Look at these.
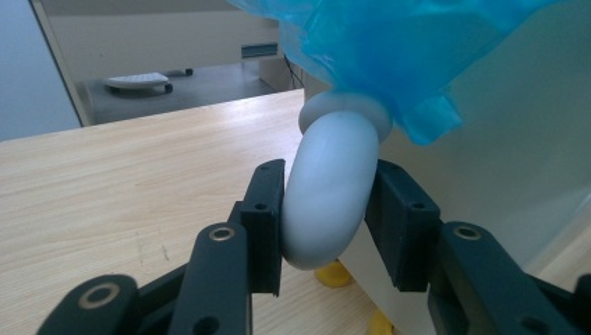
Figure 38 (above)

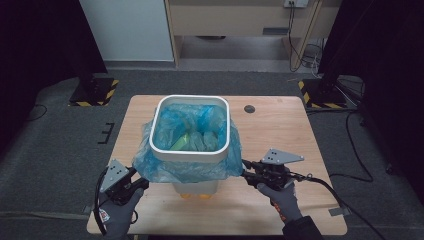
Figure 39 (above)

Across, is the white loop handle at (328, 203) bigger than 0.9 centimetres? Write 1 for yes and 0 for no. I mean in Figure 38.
1
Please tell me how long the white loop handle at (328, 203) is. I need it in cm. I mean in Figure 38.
4.6 centimetres
